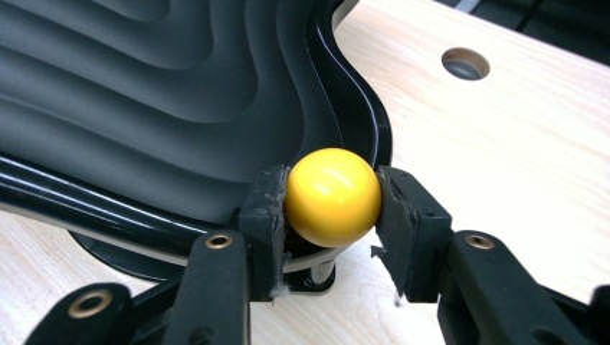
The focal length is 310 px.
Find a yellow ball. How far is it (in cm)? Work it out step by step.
Pixel: (333, 190)
Edges: (333, 148), (333, 246)
Size in pixels = 246 - 148 = 98 px
Real size ≈ 3.0 cm
Distance = focal length · real size / size in pixels = 310 · 3.0 / 98 = 9.5 cm
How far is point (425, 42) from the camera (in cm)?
34.5
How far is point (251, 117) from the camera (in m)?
0.163
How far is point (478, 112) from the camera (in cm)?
29.5
